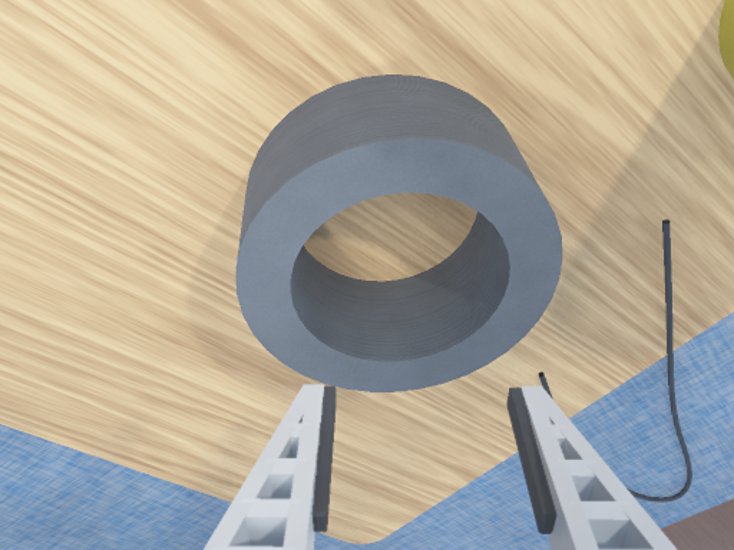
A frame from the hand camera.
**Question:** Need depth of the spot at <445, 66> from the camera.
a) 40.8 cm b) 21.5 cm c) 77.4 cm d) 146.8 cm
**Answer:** b

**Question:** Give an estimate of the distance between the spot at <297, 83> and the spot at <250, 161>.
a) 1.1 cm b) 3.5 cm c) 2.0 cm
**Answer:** b

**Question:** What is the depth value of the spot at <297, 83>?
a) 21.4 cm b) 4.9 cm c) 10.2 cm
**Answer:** a

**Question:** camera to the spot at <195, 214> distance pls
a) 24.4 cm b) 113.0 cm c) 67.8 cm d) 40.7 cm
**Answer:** a

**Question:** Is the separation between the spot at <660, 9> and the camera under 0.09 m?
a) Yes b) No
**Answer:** b

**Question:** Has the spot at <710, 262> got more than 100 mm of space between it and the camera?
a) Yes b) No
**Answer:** a

